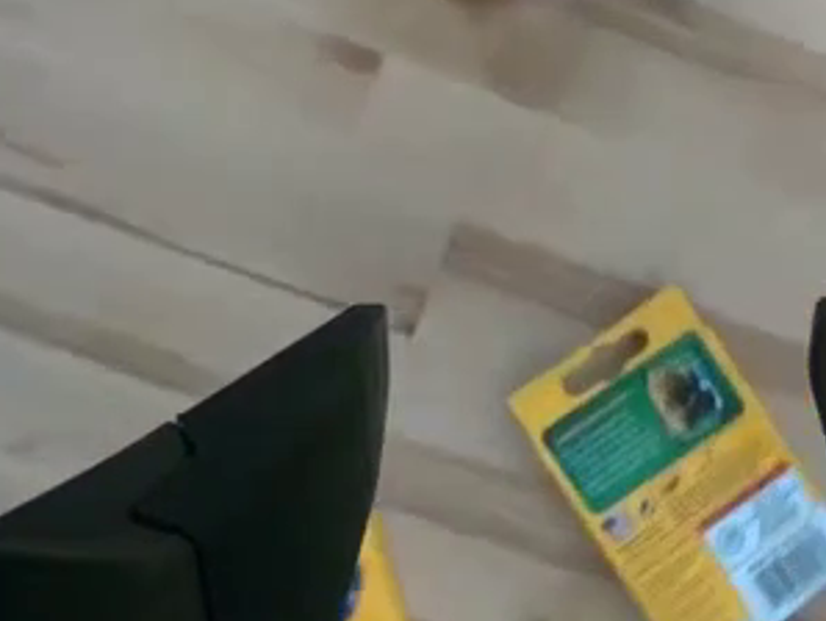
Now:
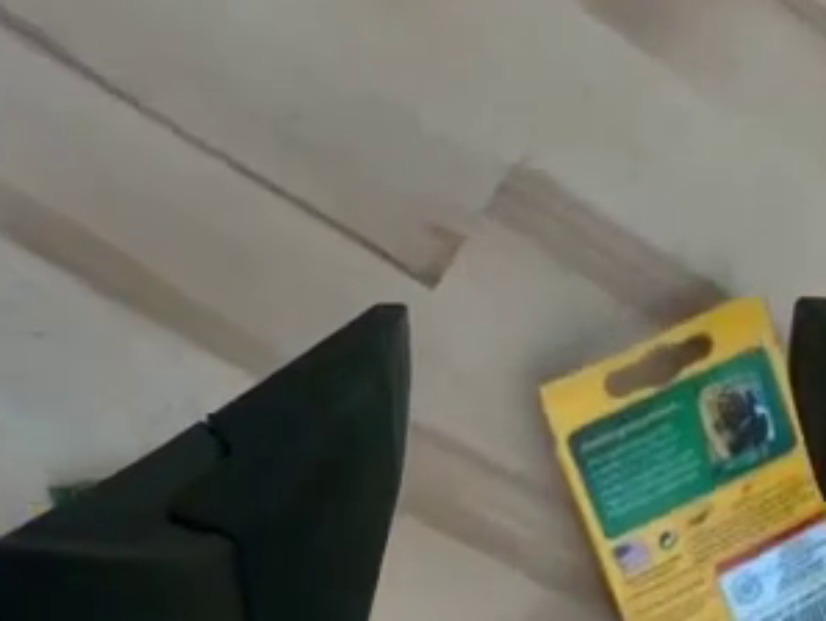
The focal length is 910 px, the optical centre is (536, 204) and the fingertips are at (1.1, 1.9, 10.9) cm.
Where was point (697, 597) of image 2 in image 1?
[686, 554]
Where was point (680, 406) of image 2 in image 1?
[632, 392]
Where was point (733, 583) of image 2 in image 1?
[716, 537]
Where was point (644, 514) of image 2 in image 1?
[622, 488]
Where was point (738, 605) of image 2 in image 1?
[726, 556]
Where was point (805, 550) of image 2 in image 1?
[777, 499]
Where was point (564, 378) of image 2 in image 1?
[526, 386]
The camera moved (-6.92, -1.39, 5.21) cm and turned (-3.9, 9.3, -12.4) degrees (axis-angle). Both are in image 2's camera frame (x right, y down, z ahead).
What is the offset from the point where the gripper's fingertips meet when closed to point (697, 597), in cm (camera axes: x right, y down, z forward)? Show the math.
Same point in image 1: (686, 554)
Lens distortion: small
With the camera's turn undone = (686, 554) rotated by (3.9, -9.3, 12.4) degrees = (467, 490)
Shift in x = 467 - 697 = -230 px
Pixels from centre = 467 - 536 = -69 px
Depth = (focal length × move right - pixels from centre × move ahead) / shift = (910 × (-6.92) - (-69) × 5.21) / (-230) = (-6297.2 - (-359.49)) / (-230) = -5937.71 / (-230) = 25.8 cm
Right of the camera = (x - centre x) × depth / focal length = (697 - 536) × 25.8 / 910 = 4.6 cm
Down from the camera = (y - centre y) × depth / focal length = (597 - 204) × 25.8 / 910 = 11.1 cm
Offset = (right, down, depth) - fingertips = (4.6, 11.1, 25.8) - (1.1, 1.9, 10.9) = (3.5, 9.2, 14.9) cm
Would closing now pinch that exact spot? no
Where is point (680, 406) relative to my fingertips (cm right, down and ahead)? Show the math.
Same point in image 1: (632, 392)
Lens distortion: small
With the camera's turn undone = (632, 392) rotated by (3.9, -9.3, 12.4) degrees = (449, 329)
Shift in x = 449 - 680 = -231 px
Pixels from centre = 449 - 536 = -87 px
Depth = (focal length × move right - pixels from centre × move ahead) / shift = (910 × (-6.92) - (-87) × 5.21) / (-231) = (-6297.2 - (-453.27)) / (-231) = -5843.93 / (-231) = 25.3 cm
Right of the camera = (x - centre x) × depth / focal length = (680 - 536) × 25.3 / 910 = 4.0 cm
Down from the camera = (y - centre y) × depth / focal length = (406 - 204) × 25.3 / 910 = 5.6 cm
Offset = (right, down, depth) - fingertips = (4.0, 5.6, 25.3) - (1.1, 1.9, 10.9) = (2.9, 3.7, 14.4) cm
Would closing now pinch that exact spot? no
